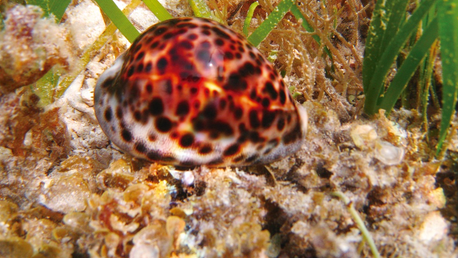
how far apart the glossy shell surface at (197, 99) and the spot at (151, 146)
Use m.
0.026 metres
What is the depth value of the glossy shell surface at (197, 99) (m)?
0.119 metres
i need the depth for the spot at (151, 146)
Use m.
0.124 metres
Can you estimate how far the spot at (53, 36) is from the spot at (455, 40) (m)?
0.147 metres
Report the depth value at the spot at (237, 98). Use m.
0.122 metres
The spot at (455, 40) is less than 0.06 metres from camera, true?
no
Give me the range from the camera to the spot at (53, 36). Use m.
0.124 metres
